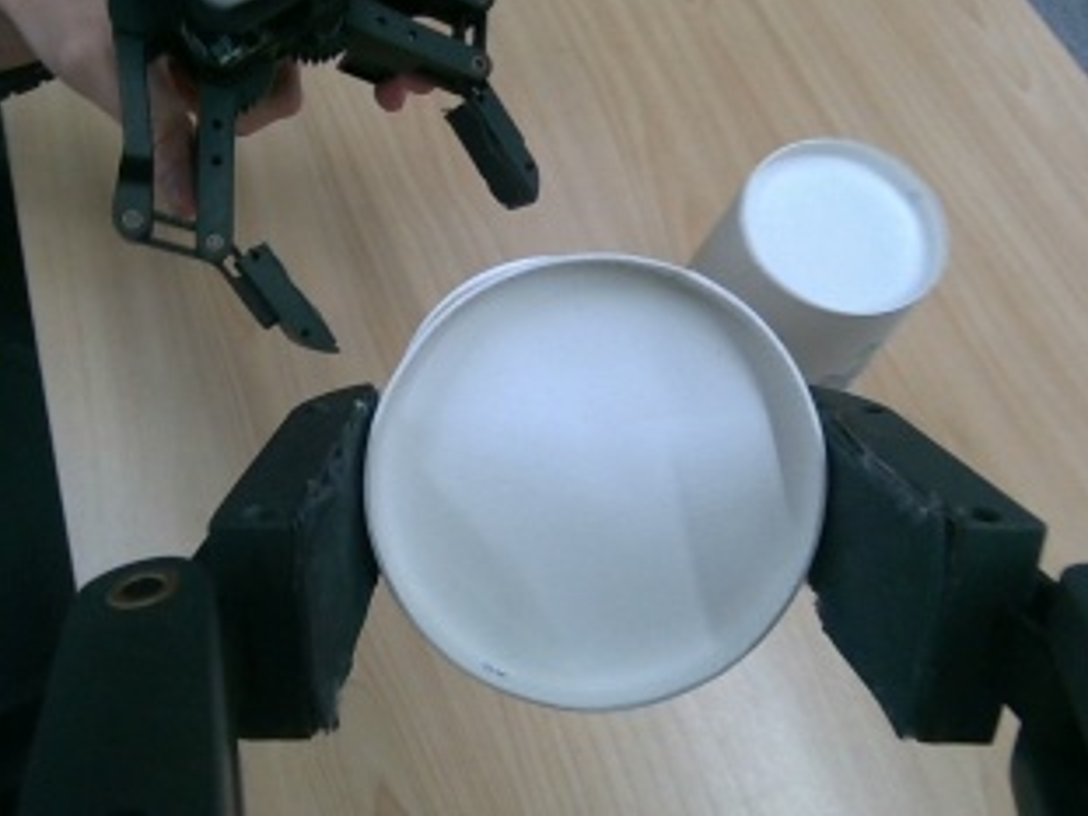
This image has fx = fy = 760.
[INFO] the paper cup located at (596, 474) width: 5.3 cm
